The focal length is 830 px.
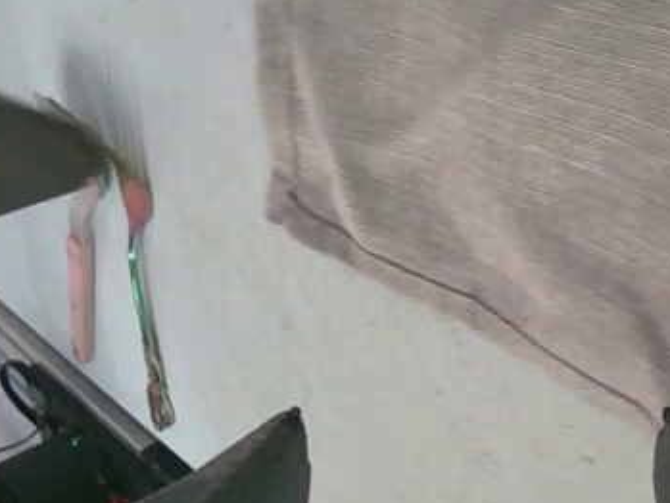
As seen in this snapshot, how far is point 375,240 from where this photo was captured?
0.889 ft

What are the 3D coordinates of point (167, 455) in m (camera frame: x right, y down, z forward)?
(-0.097, 0.123, 0.509)

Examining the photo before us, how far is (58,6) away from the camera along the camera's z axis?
39.4cm

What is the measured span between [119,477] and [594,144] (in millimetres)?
453

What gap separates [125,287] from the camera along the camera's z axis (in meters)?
0.457

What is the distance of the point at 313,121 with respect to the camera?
0.275m

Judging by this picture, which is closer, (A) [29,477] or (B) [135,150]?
(B) [135,150]

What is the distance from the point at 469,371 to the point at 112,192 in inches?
9.16

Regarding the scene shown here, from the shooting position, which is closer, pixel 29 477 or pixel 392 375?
pixel 392 375

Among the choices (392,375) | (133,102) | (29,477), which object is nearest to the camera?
(392,375)

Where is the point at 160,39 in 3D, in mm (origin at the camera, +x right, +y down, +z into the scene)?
(-63, -78, 334)

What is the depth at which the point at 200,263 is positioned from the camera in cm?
37.8

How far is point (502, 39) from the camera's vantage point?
201mm

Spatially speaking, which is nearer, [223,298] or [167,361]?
[223,298]

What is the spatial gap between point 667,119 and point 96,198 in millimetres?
322

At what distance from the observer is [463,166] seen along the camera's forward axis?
22.7cm

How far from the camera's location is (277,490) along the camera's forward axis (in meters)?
0.127

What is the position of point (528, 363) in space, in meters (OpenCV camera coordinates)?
(0.056, 0.032, 0.233)

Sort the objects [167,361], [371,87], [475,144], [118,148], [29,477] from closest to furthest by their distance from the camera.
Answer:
[475,144] < [371,87] < [118,148] < [167,361] < [29,477]

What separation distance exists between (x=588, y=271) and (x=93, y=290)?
0.351 m

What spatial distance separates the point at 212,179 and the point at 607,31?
0.646 ft

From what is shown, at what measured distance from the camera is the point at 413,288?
26.4 centimetres

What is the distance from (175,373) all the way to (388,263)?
0.214 meters
